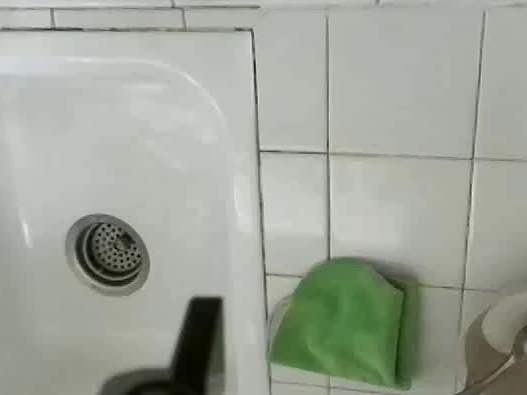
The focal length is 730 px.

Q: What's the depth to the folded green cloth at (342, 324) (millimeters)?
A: 615 millimetres.
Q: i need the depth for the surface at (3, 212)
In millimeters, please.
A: 887 millimetres.
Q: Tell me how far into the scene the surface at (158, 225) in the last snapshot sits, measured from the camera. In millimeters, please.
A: 866 millimetres.
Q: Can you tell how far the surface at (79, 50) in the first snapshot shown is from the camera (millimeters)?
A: 610 millimetres.
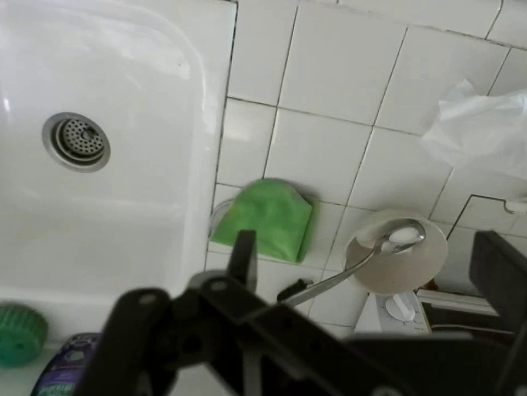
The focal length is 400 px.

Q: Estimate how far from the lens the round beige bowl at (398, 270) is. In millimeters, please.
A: 508 millimetres.
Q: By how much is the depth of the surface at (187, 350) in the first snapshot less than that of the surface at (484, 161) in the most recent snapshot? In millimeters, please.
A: 310 millimetres.
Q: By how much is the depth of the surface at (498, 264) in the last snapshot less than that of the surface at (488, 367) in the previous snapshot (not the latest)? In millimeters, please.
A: 437 millimetres.
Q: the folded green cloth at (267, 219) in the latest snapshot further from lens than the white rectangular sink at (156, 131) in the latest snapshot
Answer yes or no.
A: No.
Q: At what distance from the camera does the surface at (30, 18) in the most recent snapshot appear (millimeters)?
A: 583 millimetres.
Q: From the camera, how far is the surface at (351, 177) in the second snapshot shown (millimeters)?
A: 485 millimetres.
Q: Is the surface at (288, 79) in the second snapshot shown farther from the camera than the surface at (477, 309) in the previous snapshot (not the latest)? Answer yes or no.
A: No.
